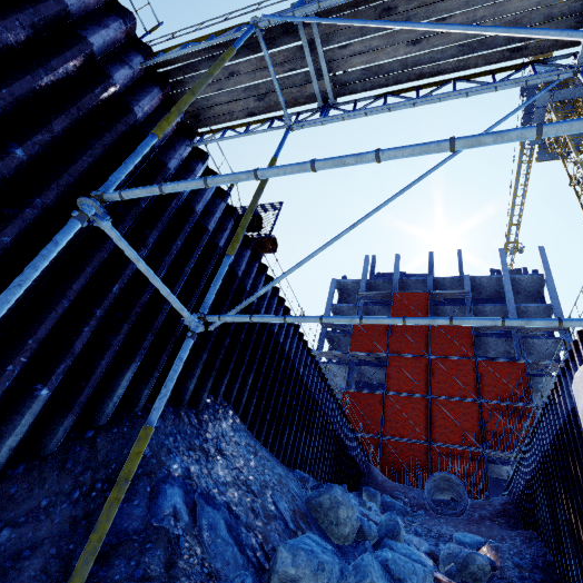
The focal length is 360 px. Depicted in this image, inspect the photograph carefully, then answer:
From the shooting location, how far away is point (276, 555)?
14.2 feet

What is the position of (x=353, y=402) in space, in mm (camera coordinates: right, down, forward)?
(5855, 10358, 33752)

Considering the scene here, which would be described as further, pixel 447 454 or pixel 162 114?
pixel 447 454

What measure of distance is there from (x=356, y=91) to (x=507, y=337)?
36.6 m

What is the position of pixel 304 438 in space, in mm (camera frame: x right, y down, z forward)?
(463, 5110, 12583)

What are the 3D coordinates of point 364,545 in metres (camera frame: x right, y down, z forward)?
(1.73, 5.97, 8.57)

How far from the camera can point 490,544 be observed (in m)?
12.8

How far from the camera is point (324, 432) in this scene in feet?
47.8

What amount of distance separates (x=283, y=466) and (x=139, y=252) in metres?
7.12

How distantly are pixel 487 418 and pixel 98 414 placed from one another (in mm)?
31824

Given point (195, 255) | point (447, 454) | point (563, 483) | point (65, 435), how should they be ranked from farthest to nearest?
1. point (447, 454)
2. point (563, 483)
3. point (195, 255)
4. point (65, 435)

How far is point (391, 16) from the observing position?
4.85m

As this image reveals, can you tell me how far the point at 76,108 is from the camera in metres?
4.75

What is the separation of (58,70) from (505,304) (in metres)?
42.0

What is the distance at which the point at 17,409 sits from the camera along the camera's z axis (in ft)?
13.8

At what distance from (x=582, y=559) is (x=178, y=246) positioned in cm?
1277

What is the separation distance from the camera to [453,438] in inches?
1148

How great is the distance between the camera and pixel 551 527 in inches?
478

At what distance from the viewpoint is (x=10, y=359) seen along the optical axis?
4088mm

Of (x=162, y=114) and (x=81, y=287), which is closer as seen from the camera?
(x=81, y=287)

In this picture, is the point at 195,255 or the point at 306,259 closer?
the point at 306,259

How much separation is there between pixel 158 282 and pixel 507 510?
22436 mm

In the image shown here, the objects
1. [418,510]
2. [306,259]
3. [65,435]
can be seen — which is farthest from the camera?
[418,510]
